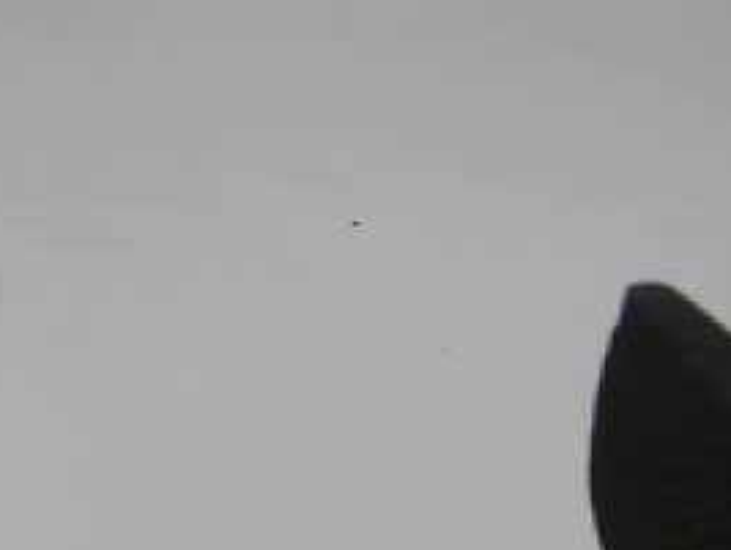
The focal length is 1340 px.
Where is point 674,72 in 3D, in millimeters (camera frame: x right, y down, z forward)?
(96, -63, 423)

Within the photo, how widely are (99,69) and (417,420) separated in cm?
14.6

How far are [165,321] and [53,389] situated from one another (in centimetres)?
3.5

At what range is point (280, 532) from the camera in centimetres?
34.4

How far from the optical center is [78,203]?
38.4 centimetres

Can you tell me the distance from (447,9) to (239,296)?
0.123m

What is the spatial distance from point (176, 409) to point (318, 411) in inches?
1.48

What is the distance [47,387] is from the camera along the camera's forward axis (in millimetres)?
358

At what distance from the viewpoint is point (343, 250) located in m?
0.383

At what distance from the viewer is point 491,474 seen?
14.02 inches

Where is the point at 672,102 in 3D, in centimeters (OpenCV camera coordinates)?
(9.4, -5.3, 41.7)

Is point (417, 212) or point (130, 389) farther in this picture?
point (417, 212)

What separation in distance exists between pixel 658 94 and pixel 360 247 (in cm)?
10.9

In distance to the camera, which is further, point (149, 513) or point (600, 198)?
point (600, 198)

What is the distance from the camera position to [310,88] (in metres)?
0.409

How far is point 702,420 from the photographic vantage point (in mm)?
100

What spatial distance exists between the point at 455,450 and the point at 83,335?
104mm

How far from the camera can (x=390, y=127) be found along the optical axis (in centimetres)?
40.5

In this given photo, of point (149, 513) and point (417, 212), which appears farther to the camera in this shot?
point (417, 212)

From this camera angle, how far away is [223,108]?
40.4 cm

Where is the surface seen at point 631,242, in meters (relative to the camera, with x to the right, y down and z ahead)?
(0.076, -0.010, 0.392)
